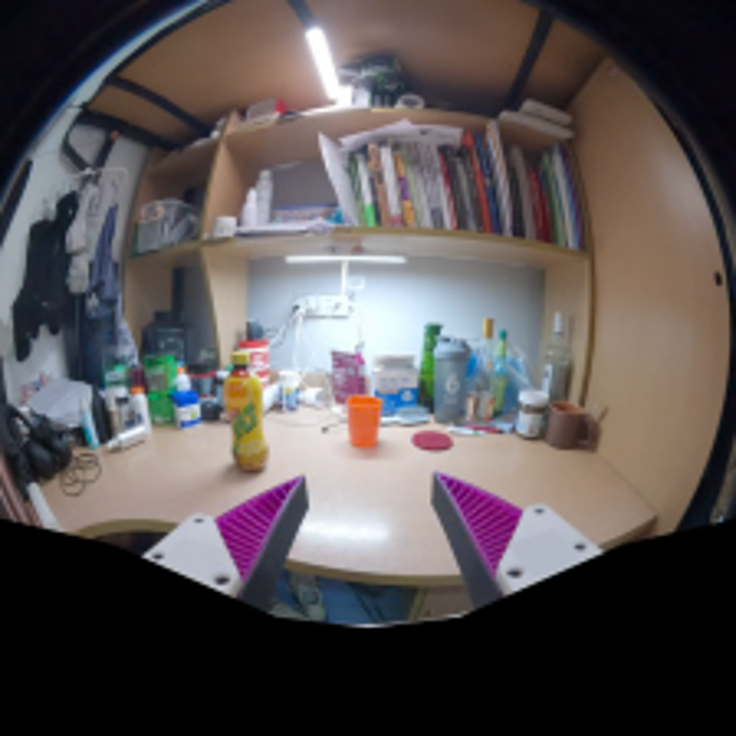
please estimate depth for the yellow bottle at (244, 418)
Round it. Spell it out. Forty-five centimetres
please estimate depth for the small orange cup at (363, 418)
Round it. Spell it out. Fifty-seven centimetres
please estimate depth for the spot at (218, 287)
Round it. Spell it out. Seventy-one centimetres
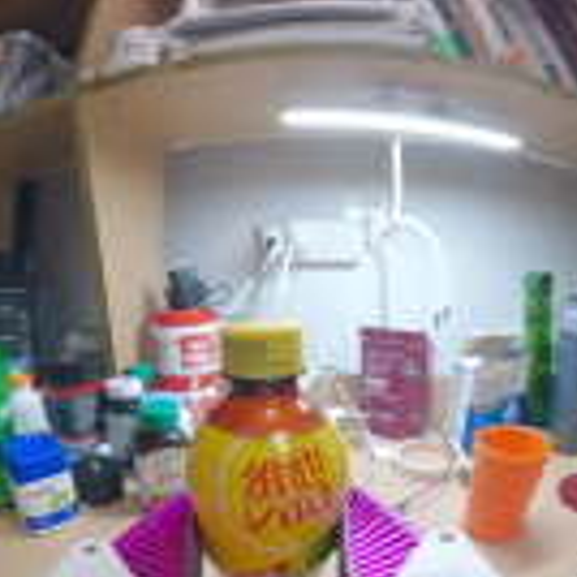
please estimate depth for the spot at (152, 561)
Round it. Spell it out. Eight centimetres
please estimate depth for the upright yellow bottle at (273, 514)
Round it. Spell it out. Nine centimetres
please estimate depth for the spot at (536, 114)
Round it. Spell it out. Thirty-six centimetres
